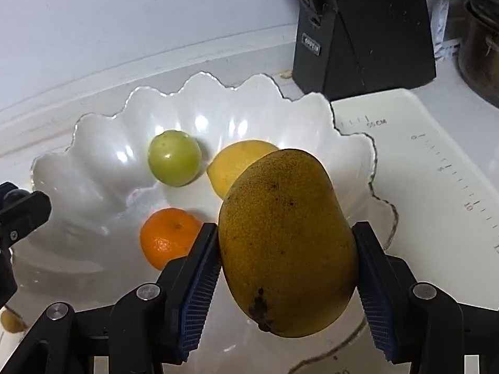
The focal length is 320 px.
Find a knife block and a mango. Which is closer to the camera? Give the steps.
Knife block: at (366, 40), depth ≈ 31.5 cm
Mango: at (287, 246), depth ≈ 9.5 cm
Comparison: 9.5 < 31.5
Closer: mango
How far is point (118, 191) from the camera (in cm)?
27.3
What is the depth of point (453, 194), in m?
0.26
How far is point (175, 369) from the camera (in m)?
0.15
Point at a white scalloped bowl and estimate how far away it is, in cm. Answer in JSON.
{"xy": [84, 260], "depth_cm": 21.8}
